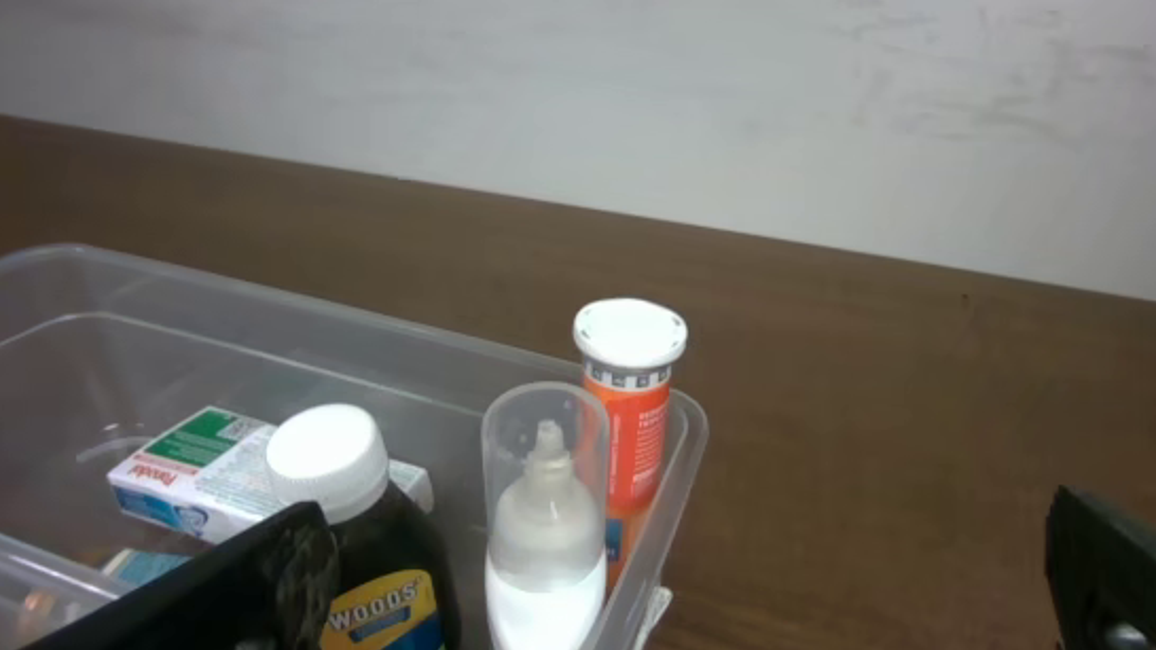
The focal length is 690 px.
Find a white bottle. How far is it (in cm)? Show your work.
Position in the image: (545, 551)
Edges: (488, 545), (602, 545)
Span in pixels = 602 - 488 = 114 px
Actual span ≈ 2.9 cm
Distance from the camera = focal length × actual span / span in pixels = 690 × 2.9 / 114 = 17.6 cm
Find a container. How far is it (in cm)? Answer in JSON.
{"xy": [134, 339], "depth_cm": 33.4}
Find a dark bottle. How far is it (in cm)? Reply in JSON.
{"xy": [388, 632], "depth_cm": 21.1}
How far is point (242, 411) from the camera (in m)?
0.34
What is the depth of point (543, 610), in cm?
16.7
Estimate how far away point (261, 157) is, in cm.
72.0
